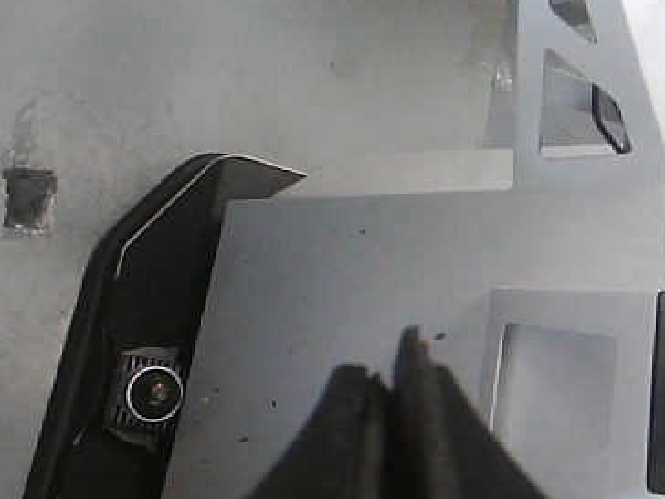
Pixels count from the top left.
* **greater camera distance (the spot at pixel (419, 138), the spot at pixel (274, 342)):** The spot at pixel (419, 138).
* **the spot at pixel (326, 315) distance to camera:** 67.8 centimetres.
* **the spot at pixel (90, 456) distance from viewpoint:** 84.9 centimetres.
